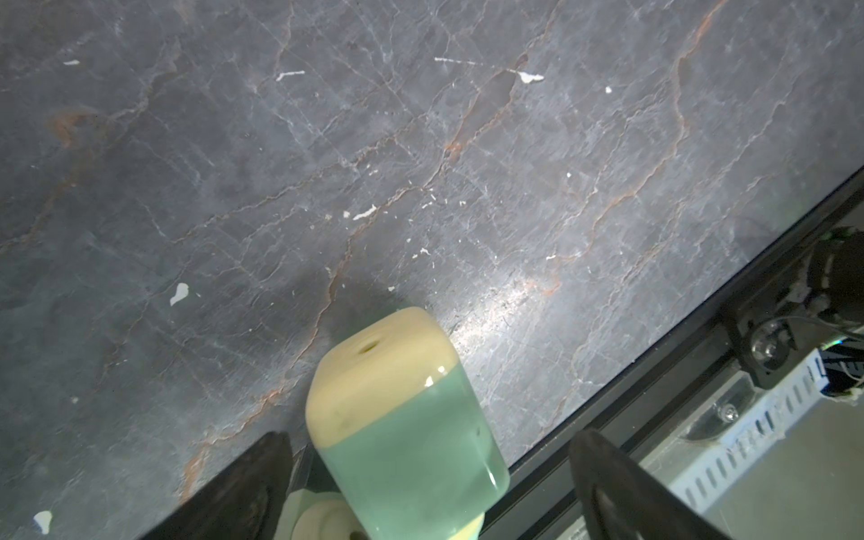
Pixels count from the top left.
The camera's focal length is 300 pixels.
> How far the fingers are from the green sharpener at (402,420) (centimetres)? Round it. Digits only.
1
